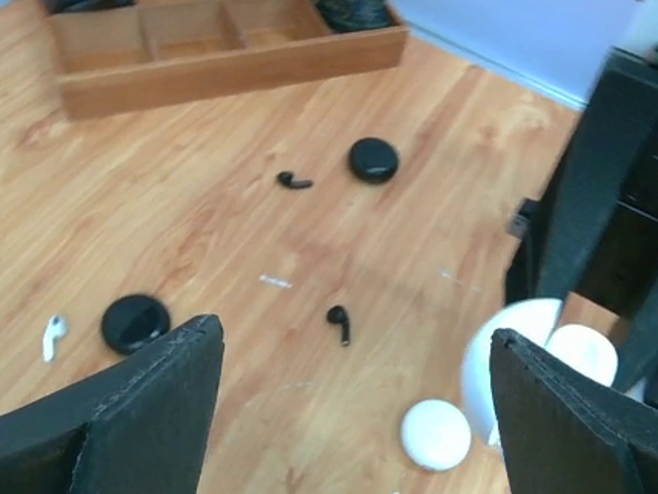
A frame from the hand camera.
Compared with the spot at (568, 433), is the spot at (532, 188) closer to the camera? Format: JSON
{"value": false}
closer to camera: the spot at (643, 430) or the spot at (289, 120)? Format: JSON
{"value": "spot at (643, 430)"}
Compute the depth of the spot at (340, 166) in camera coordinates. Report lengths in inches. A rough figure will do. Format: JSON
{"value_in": 22}
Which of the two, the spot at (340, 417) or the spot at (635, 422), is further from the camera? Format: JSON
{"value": "spot at (340, 417)"}
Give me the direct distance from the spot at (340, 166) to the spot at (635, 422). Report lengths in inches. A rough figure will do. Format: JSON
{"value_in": 20}
